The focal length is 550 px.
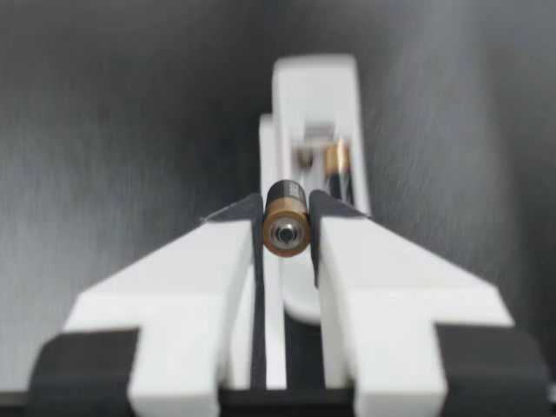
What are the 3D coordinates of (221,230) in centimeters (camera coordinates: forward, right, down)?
(9.7, -1.0, 0.3)

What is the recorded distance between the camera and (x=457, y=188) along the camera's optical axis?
0.981ft

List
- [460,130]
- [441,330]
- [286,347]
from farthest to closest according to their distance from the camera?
[460,130] > [286,347] > [441,330]

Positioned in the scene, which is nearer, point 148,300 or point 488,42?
point 148,300

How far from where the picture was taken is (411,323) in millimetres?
63

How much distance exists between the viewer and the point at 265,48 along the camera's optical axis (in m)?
0.341

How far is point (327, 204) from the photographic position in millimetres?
111

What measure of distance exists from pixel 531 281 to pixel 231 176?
16.4 centimetres

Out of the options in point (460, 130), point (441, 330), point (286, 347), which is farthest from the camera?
point (460, 130)

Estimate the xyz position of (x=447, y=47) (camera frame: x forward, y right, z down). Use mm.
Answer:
(336, 105, -103)

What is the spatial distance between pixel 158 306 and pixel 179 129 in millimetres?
264

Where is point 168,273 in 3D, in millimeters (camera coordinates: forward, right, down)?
(76, -15, 8)

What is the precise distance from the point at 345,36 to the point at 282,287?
16.6 centimetres

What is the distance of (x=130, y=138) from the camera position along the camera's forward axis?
0.318 m

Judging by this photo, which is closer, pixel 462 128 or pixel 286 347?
pixel 286 347

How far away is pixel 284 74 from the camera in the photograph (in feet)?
0.984

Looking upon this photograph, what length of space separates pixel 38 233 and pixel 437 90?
0.238 meters

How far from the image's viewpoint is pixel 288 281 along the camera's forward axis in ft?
0.900

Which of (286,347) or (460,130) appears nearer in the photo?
(286,347)

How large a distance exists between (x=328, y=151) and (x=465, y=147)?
8.2 centimetres

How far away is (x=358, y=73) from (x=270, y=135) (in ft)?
0.224

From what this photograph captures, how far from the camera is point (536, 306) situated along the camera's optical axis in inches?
10.64

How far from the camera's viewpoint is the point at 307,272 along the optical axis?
268 millimetres
